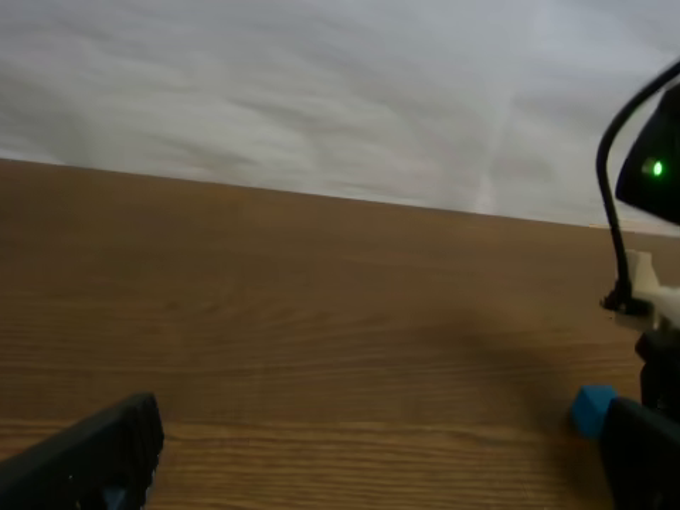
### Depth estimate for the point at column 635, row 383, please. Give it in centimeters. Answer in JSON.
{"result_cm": 38.6}

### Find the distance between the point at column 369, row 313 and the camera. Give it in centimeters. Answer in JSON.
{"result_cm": 42.4}

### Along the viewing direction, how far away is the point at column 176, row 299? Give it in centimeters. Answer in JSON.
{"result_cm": 40.5}

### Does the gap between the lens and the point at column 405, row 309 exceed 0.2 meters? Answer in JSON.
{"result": true}

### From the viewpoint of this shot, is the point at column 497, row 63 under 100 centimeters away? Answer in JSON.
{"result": true}

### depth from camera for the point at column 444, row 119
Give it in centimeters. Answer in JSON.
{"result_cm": 59.9}

